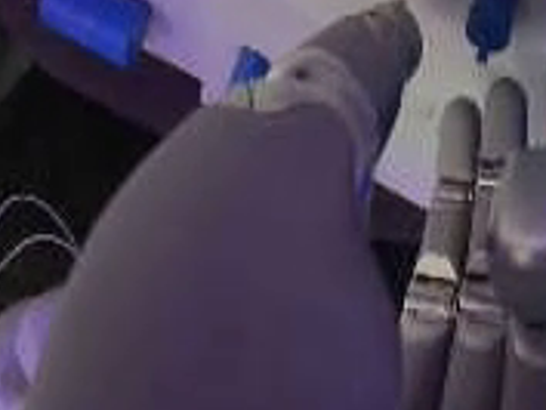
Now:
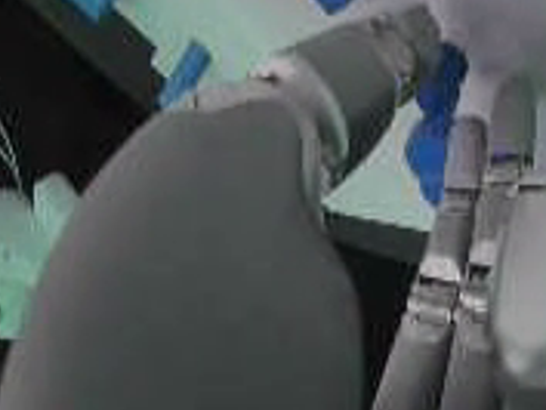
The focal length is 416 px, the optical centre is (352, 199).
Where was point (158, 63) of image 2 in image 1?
[208, 97]
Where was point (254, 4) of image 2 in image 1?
out of view
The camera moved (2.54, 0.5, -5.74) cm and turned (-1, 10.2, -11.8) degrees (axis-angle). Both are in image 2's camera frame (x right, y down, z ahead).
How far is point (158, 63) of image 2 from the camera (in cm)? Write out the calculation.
Same point in image 1: (208, 97)
Lens distortion: too large to triangulate
Depth by eye: about 31.9 cm
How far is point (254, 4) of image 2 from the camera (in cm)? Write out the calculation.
Same point in image 1: out of view, so can't triangulate
Depth by eye: about 18.5 cm
